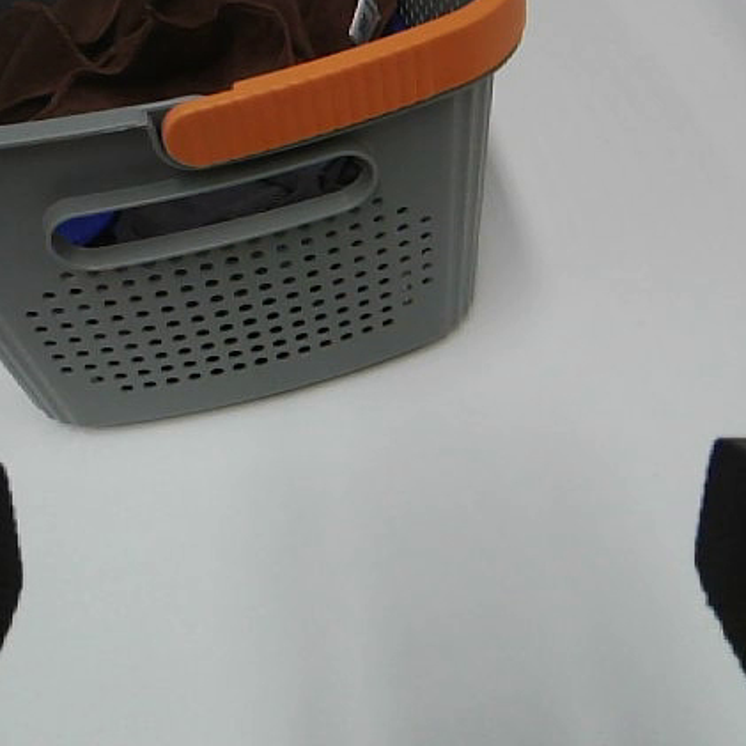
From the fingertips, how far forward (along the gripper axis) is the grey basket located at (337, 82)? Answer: 187 millimeters.
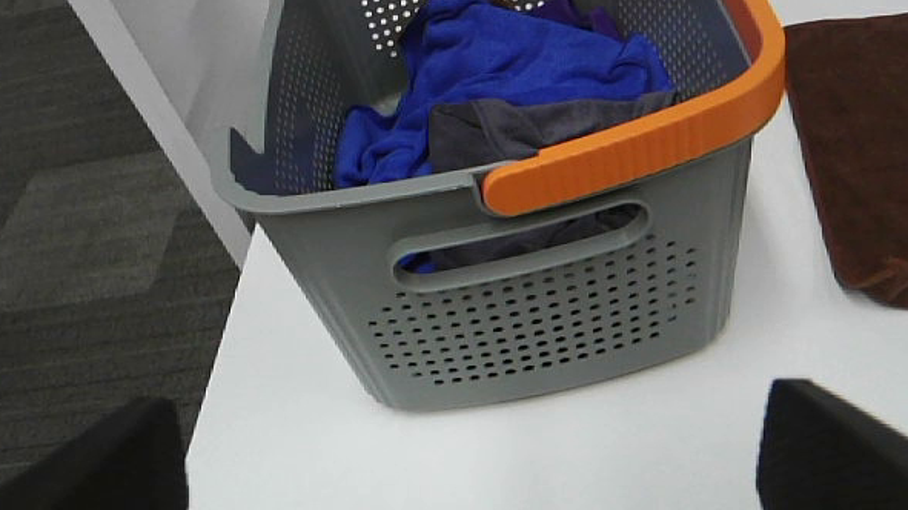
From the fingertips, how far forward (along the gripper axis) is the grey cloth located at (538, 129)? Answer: 416 millimeters.
